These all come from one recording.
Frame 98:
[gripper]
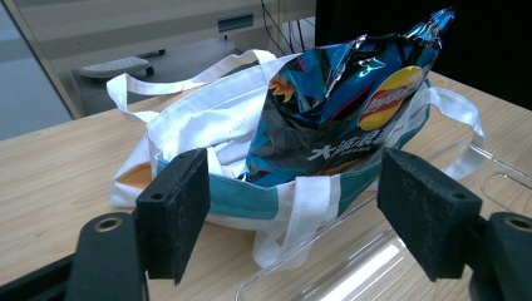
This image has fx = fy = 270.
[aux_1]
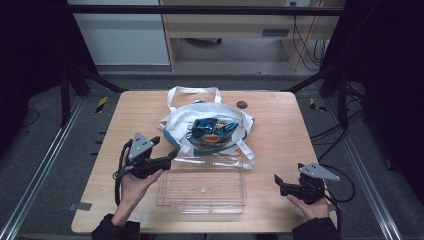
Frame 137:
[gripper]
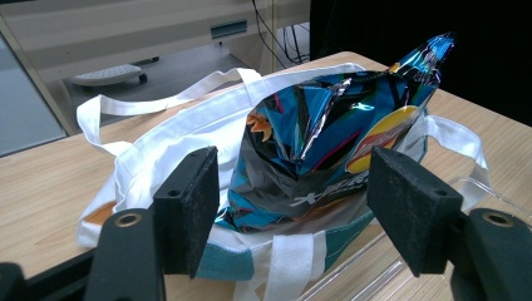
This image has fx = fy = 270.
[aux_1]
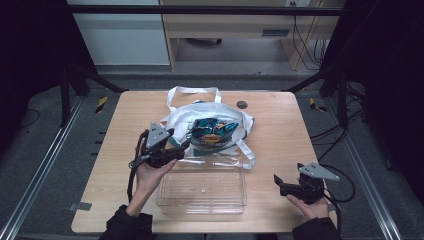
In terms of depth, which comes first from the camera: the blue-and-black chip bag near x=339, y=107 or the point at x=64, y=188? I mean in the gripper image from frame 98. The blue-and-black chip bag near x=339, y=107, by the look of it.
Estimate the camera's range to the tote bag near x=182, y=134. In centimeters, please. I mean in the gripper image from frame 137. Somewhere near 32.6 cm.
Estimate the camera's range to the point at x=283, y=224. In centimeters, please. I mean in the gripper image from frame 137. Around 23.5 cm.
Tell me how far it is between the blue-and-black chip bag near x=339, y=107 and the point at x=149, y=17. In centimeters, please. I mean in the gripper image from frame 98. Roughly 135.8 cm in a straight line.
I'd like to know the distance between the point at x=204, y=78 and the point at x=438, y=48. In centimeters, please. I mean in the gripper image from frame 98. Looks like 39.5 cm.
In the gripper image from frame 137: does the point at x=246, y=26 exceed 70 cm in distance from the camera yes
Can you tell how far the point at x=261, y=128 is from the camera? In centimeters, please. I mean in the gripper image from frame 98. Close to 24.8 cm.
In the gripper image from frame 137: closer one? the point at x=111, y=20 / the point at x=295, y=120 Going with the point at x=295, y=120.
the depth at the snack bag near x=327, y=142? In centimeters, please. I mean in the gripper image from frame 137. Its depth is about 14.8 cm.
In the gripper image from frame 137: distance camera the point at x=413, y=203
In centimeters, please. Roughly 7.6 cm.
